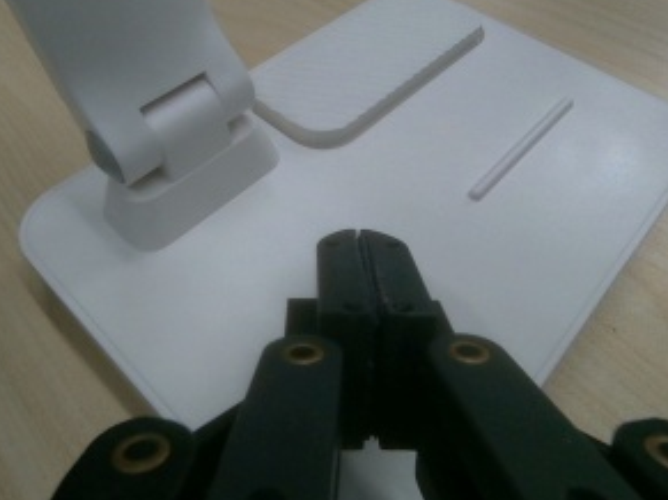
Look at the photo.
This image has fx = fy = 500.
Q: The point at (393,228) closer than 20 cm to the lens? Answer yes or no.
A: Yes.
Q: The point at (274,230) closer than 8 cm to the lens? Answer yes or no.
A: No.
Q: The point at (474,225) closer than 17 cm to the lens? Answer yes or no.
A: Yes.
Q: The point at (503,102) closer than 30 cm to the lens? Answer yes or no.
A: Yes.
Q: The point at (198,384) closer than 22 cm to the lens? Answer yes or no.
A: Yes.
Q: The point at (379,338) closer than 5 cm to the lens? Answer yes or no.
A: No.
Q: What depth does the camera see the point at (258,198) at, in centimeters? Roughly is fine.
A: Roughly 13 cm.
